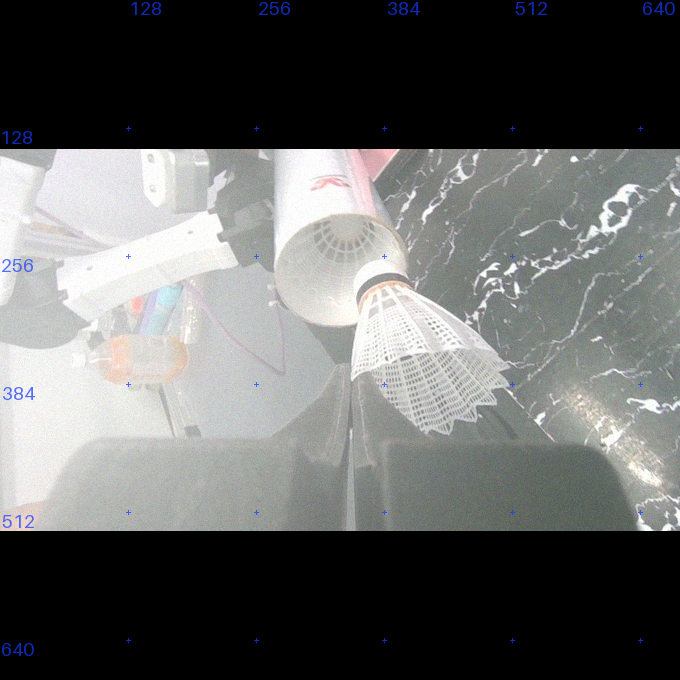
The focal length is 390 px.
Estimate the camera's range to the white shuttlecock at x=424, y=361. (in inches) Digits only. 5.9
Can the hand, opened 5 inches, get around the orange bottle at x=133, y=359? yes
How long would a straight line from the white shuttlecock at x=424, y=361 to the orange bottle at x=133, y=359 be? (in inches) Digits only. 29.8
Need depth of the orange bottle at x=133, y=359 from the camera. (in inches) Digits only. 29.4
